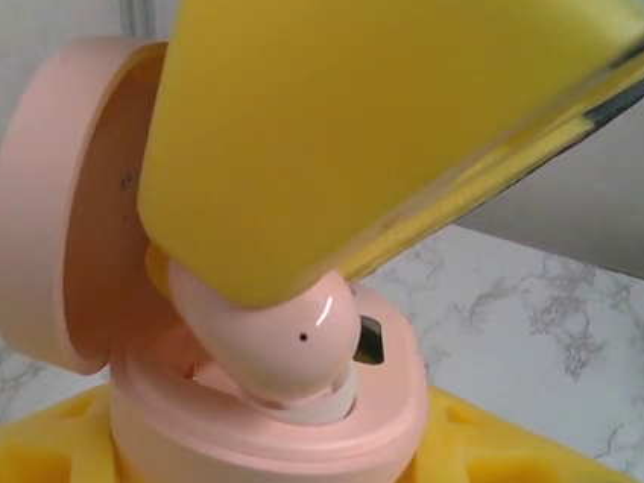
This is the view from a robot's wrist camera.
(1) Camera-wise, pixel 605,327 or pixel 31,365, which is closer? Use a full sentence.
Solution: Of pixel 605,327 and pixel 31,365, the one in front from the camera's view is pixel 31,365.
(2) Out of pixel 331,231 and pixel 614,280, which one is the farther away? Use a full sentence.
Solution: Checking pixel 331,231 against pixel 614,280, the farther from the camera turns out to be pixel 614,280.
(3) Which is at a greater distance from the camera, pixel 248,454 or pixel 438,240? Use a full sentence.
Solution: Depth comparison of pixel 248,454 and pixel 438,240: the farther is pixel 438,240.
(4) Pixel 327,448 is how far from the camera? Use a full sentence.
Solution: In this image, the depth of pixel 327,448 is roughly 0.057 metres.
